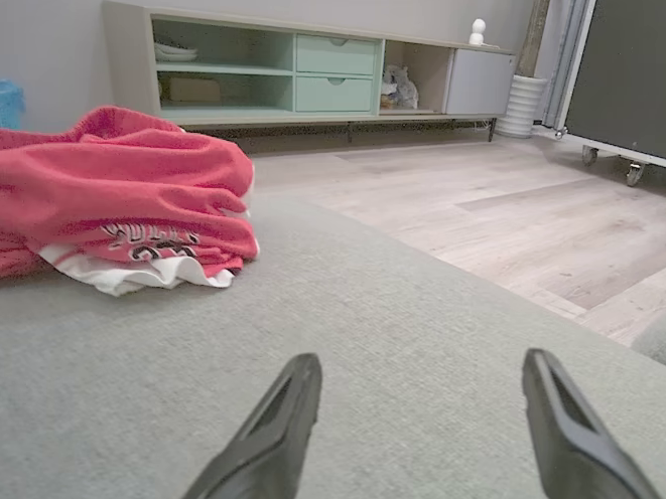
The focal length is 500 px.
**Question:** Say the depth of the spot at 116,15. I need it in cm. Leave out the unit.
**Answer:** 201

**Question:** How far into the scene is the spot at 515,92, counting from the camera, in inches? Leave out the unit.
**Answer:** 122

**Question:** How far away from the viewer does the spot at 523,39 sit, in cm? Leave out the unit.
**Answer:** 339

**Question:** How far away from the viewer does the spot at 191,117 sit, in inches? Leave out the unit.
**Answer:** 79

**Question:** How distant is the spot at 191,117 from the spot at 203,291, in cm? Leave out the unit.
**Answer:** 178

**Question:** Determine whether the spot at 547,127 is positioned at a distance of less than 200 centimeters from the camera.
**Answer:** No.

